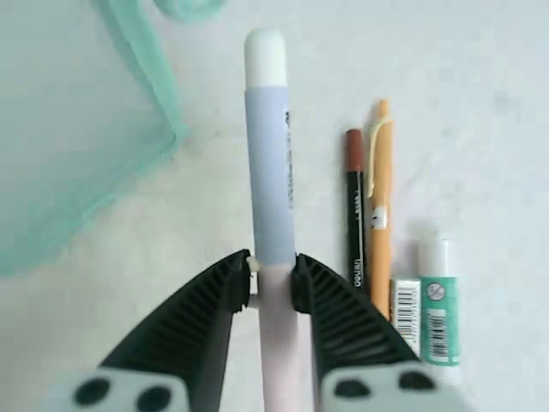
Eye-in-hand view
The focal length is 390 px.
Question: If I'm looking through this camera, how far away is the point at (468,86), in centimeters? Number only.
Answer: 25.7

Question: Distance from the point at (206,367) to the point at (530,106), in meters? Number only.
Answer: 0.276

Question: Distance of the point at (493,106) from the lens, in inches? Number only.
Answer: 10.2

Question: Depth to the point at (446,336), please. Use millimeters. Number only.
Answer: 238

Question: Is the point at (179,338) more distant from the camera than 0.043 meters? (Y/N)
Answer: Y

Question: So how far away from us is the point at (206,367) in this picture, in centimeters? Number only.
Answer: 8.5

